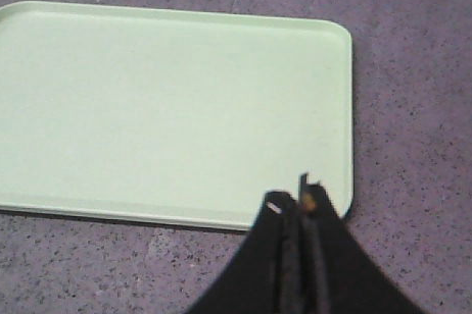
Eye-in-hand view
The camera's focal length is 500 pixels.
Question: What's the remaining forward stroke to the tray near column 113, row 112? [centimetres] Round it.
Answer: 29 centimetres

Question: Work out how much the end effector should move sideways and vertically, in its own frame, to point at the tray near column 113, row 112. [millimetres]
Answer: left 150 millimetres; down 95 millimetres

